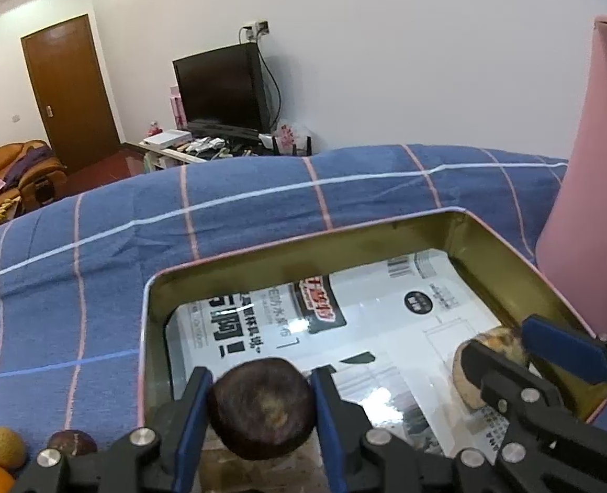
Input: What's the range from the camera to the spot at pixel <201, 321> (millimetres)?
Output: about 171 millimeters
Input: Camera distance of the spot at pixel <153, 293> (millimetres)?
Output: about 148 millimeters
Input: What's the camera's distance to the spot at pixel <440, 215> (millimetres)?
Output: about 197 millimeters
